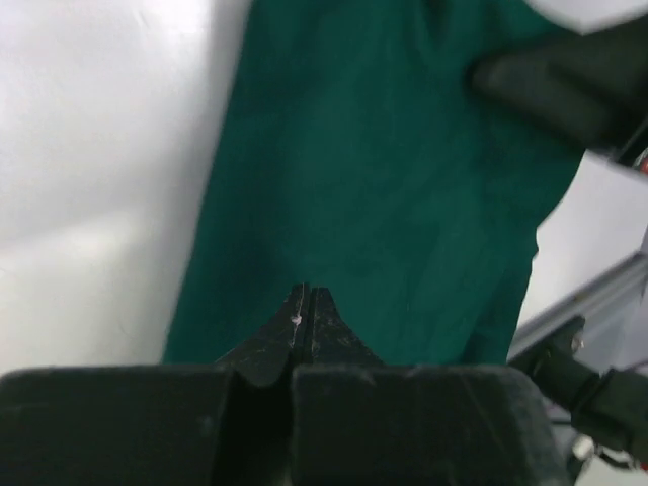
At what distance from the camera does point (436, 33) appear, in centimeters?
Looks like 20.2 cm.
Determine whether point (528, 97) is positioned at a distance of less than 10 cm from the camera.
no
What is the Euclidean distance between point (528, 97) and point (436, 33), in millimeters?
About 57 mm.
